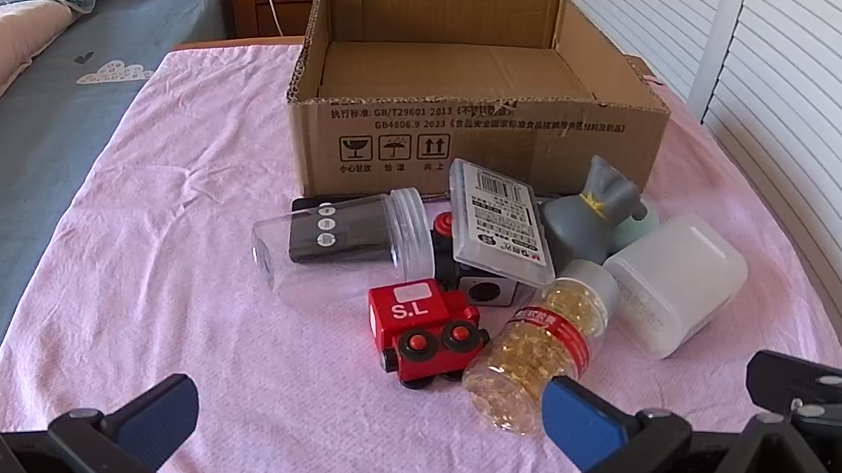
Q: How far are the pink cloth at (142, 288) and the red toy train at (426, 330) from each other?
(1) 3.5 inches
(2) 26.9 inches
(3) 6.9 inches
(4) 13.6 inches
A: (3)
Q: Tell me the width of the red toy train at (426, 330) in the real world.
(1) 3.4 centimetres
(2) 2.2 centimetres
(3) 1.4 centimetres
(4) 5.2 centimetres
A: (4)
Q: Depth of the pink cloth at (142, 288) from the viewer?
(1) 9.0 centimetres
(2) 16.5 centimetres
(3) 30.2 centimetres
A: (3)
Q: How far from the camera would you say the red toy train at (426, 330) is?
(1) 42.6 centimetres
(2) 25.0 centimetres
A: (2)
